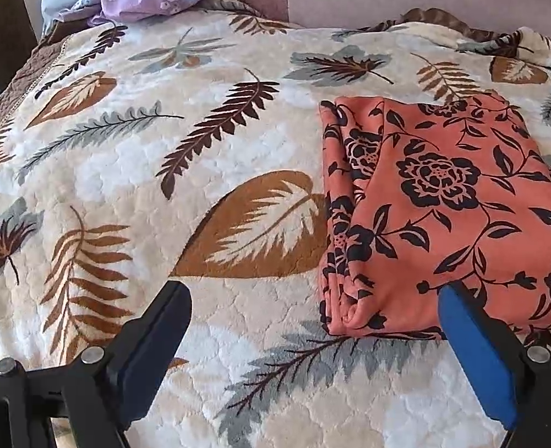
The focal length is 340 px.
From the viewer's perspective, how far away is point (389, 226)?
0.755ft

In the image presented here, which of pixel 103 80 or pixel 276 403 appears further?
pixel 103 80

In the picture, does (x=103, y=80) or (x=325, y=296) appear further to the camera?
(x=103, y=80)

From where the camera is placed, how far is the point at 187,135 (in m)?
0.373

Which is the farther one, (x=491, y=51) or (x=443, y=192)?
(x=491, y=51)

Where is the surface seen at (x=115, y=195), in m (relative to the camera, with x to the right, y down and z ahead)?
(-0.166, -0.025, 0.322)

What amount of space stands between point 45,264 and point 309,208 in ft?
0.855

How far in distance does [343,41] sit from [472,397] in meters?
0.535

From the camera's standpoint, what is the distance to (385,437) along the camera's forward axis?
7.30 inches

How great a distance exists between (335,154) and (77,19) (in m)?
0.672

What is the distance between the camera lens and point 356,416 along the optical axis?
0.196 m

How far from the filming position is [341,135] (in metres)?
0.299

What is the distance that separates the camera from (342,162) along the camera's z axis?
11.00 inches

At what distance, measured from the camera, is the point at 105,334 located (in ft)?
0.756

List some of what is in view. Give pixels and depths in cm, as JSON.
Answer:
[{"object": "leaf-print blanket", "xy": [105, 166], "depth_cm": 34.8}]

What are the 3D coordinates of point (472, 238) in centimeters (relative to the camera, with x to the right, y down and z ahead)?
(14.4, 1.4, 21.9)

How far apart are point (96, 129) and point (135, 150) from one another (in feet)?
0.284

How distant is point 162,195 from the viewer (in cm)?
32.1
